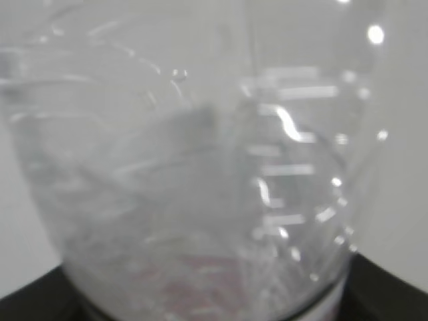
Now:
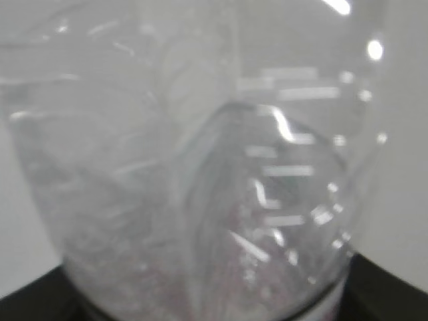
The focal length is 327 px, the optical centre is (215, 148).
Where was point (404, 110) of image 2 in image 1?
[409, 102]
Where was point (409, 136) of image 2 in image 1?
[415, 128]
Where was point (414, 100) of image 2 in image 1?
[419, 92]
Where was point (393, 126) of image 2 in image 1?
[399, 118]
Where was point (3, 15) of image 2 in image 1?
[6, 25]
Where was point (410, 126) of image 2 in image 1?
[416, 117]
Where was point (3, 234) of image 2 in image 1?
[15, 240]
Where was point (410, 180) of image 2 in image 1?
[418, 172]
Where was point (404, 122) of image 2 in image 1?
[409, 114]
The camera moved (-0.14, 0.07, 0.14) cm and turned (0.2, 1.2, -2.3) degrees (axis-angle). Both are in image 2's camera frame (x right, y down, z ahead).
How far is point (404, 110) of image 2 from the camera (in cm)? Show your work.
Match in image 1: (409, 102)
Lens distortion: small
With the camera's turn undone = (409, 102) rotated by (-0.2, -1.2, 2.3) degrees = (401, 111)
Parallax in x = 401 - 404 = -3 px, too small to triangulate
Depth ≈ 28.8 cm
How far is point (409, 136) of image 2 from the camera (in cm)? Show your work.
Match in image 1: (415, 128)
Lens distortion: small
With the camera's turn undone = (415, 128) rotated by (-0.2, -1.2, 2.3) degrees = (406, 137)
Parallax in x = 406 - 409 = -3 px, too small to triangulate
Depth ≈ 28.1 cm
